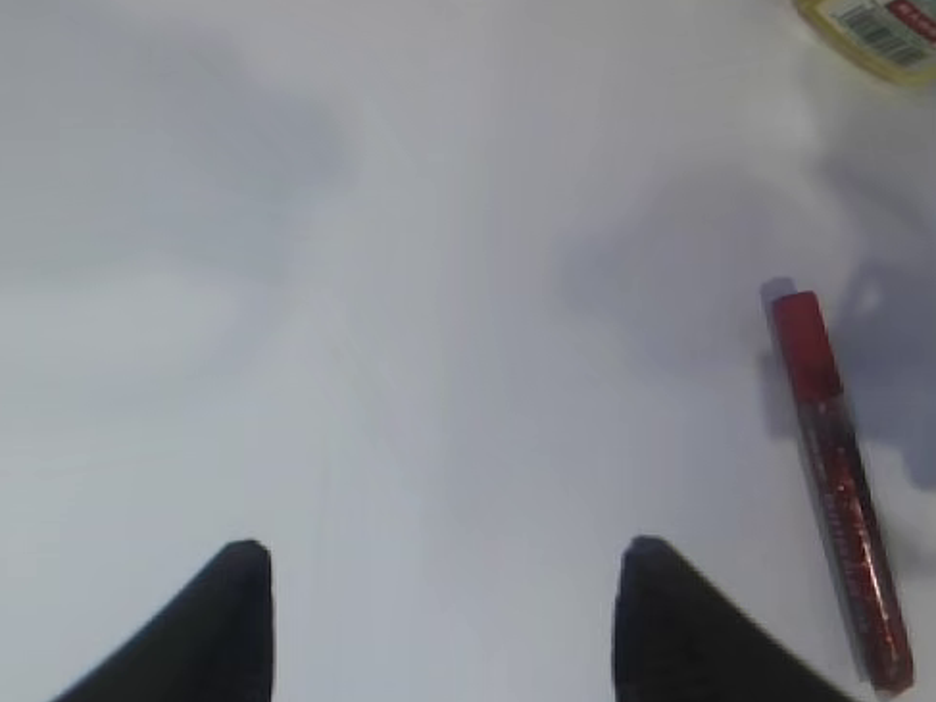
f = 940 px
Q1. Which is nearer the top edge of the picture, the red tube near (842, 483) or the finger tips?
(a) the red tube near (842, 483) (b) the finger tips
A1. a

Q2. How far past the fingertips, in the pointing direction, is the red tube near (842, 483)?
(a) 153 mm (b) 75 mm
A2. a

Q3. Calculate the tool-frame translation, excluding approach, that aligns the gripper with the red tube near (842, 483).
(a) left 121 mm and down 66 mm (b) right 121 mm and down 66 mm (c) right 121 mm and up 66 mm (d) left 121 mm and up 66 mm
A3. b

